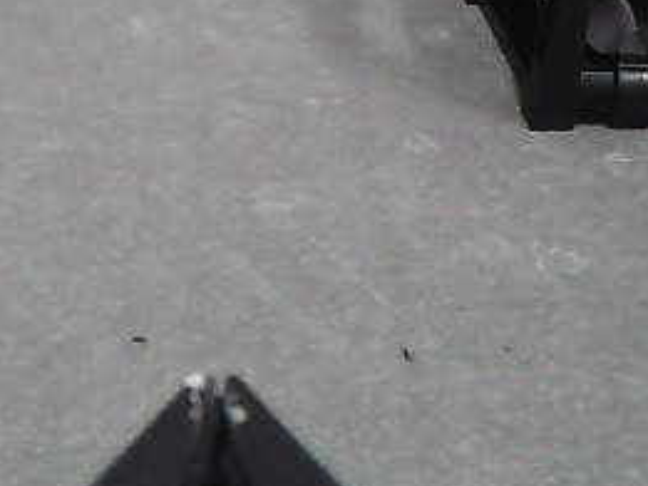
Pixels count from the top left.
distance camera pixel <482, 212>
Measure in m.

~0.370 m.

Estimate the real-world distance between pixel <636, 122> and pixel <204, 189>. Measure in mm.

~163 mm.

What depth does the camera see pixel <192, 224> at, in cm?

~35.0 cm.

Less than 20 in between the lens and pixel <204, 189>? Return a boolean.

True

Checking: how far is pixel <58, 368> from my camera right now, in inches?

~11.6 in.

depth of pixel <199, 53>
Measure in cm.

~44.0 cm.

